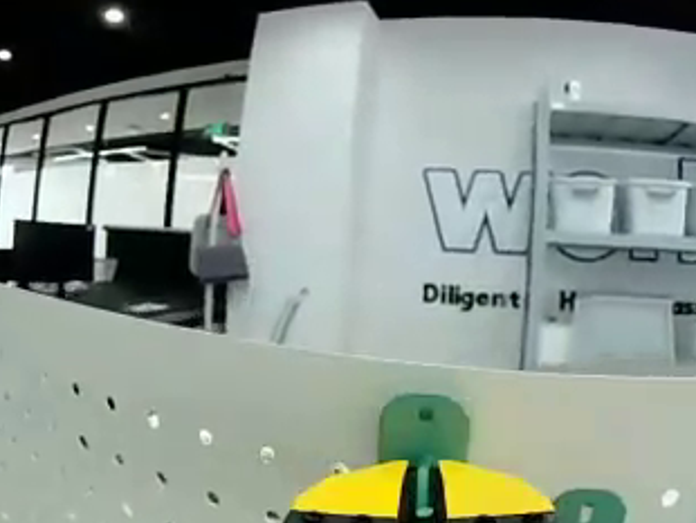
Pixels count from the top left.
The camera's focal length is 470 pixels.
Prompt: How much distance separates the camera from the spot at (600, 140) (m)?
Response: 2.155 meters

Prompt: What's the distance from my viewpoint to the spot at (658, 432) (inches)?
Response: 4.2 inches

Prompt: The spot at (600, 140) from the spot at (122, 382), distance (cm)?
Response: 251.2 centimeters

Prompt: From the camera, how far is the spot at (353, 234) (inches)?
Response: 99.6 inches

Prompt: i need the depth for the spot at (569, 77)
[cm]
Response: 229.9 centimeters

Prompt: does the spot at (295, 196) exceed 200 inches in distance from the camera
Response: no

